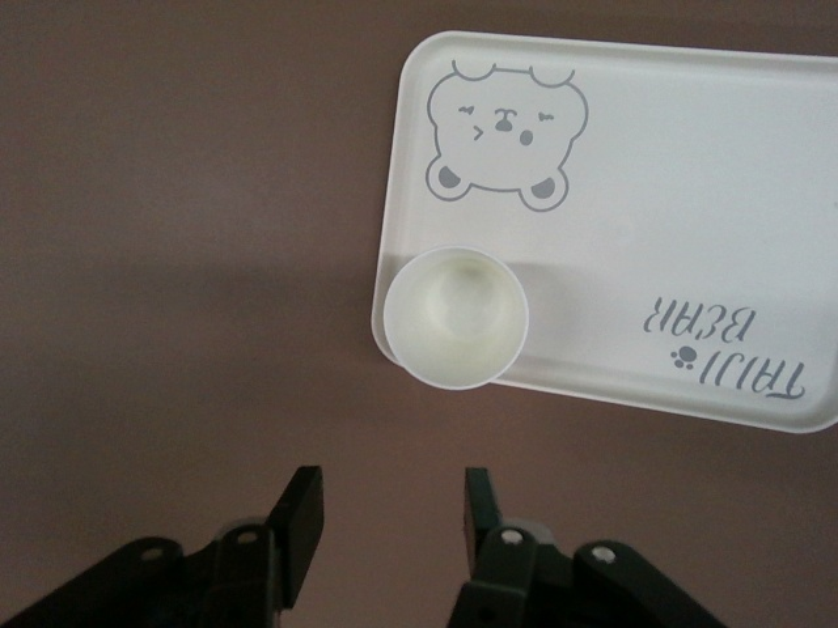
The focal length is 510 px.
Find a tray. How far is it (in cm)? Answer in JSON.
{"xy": [652, 183], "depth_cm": 32.0}
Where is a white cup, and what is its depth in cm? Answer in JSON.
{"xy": [455, 304], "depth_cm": 34.9}
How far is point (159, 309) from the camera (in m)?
0.39
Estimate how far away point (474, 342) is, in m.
0.35
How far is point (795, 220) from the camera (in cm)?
31.0
